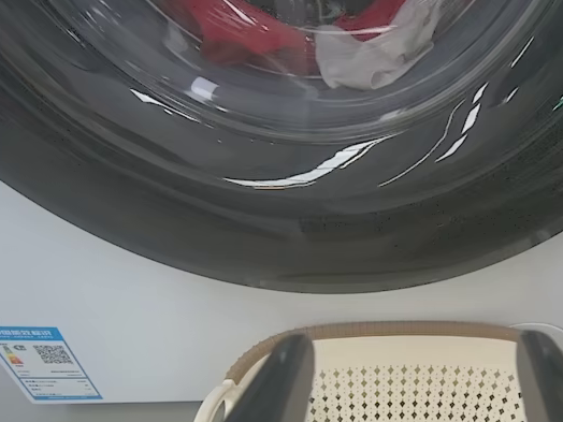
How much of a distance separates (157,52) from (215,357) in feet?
0.85

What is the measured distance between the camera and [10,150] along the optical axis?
0.33m

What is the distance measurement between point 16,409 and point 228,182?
40.7 centimetres

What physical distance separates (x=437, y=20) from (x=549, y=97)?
11.7cm

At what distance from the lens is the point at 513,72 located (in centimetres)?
27.0

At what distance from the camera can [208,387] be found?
513 millimetres

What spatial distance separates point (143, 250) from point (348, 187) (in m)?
0.14

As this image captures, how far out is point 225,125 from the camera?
0.35 m

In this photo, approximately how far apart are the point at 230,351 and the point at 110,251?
0.14m

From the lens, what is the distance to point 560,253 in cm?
36.0

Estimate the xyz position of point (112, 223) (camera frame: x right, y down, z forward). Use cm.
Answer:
(-9.9, 0.9, 34.7)

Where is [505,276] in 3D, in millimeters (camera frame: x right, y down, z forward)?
(173, 51, 381)

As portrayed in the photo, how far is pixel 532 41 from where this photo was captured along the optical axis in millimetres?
263

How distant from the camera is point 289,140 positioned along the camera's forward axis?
339mm

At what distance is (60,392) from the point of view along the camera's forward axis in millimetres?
540

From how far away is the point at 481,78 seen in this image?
11.73 inches

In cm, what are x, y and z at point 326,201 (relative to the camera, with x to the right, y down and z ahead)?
(2.7, -0.5, 32.2)

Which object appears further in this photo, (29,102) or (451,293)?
(451,293)

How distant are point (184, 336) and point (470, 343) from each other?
9.58 inches

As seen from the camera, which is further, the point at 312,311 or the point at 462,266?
the point at 312,311
